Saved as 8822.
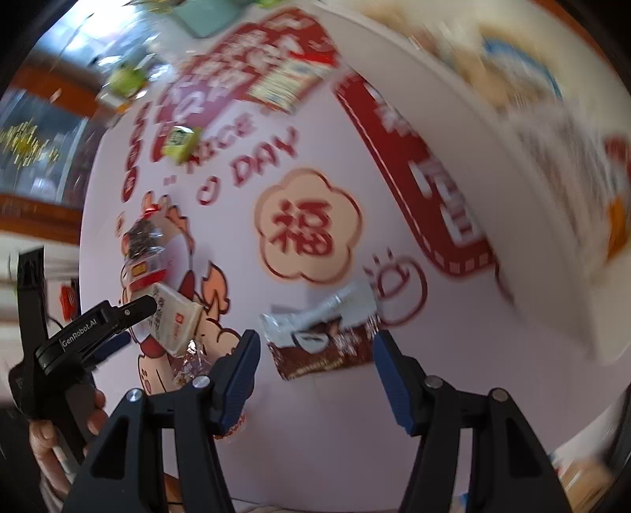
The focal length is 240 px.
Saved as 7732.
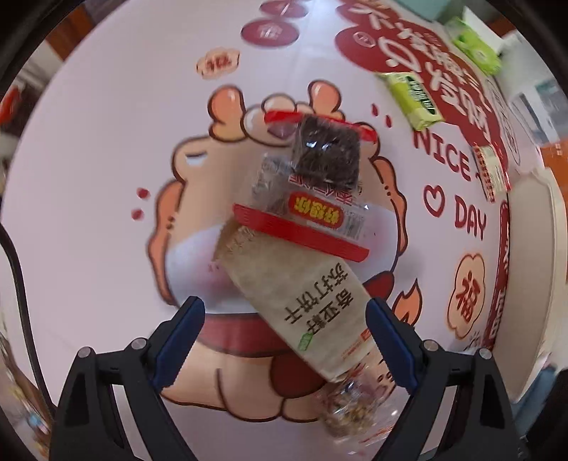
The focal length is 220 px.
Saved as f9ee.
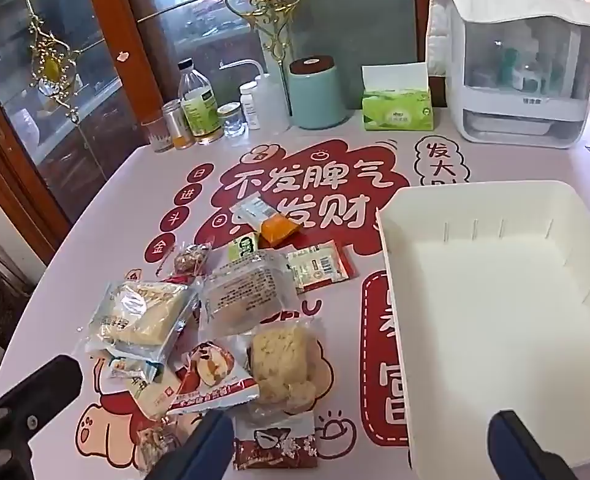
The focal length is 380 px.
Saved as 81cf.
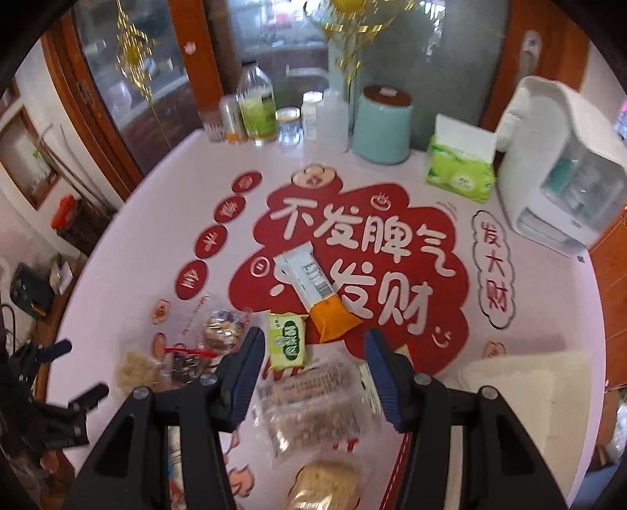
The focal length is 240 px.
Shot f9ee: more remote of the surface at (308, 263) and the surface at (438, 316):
the surface at (308, 263)
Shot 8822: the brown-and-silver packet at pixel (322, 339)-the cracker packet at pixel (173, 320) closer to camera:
the brown-and-silver packet
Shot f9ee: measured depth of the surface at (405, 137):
65 centimetres
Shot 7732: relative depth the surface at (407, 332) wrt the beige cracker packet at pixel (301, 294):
-4 centimetres
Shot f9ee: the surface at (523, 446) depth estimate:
7 centimetres
